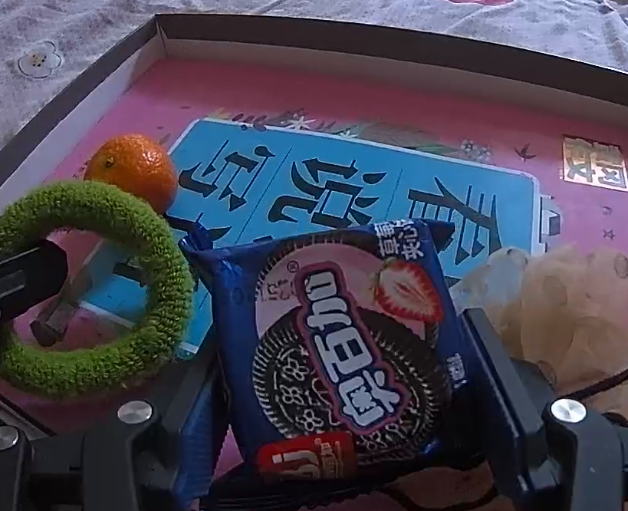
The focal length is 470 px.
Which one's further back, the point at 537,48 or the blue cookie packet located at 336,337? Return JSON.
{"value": "point at 537,48"}
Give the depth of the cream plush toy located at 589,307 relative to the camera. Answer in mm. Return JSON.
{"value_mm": 94}
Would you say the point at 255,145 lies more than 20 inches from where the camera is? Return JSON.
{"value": false}
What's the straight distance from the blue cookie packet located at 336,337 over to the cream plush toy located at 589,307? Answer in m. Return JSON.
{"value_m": 0.058}
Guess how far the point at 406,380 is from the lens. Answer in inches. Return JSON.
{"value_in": 3.6}
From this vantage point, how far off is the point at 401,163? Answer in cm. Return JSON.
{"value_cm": 19.6}
